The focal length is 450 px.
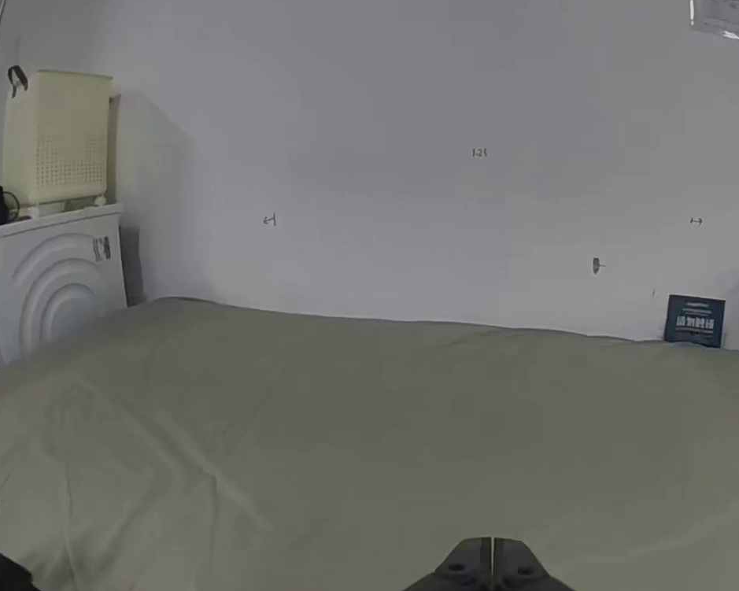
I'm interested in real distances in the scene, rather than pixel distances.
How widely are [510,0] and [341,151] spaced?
25.11 inches

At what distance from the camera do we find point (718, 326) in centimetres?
97.5

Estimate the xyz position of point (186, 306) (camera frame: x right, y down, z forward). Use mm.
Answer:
(-600, 23, 1416)

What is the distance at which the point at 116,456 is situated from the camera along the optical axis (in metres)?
0.567

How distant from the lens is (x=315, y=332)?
1.115 m

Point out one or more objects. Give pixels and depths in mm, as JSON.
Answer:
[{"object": "bed", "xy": [397, 445], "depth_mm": 580}]

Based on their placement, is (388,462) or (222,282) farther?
(222,282)

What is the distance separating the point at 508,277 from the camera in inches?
46.24

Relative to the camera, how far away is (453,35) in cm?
110.8

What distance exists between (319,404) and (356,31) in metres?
1.065

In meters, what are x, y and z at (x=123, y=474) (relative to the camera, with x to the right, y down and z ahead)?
(-0.345, 0.219, 0.525)

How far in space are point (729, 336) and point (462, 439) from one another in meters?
0.956

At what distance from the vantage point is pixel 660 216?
99.6cm

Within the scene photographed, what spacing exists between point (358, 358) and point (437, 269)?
0.431 metres

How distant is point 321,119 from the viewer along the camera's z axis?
1.287m

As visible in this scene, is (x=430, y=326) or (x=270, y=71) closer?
(x=430, y=326)

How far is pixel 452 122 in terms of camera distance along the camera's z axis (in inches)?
45.50

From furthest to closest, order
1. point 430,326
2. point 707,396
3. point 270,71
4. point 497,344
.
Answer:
point 270,71, point 430,326, point 497,344, point 707,396
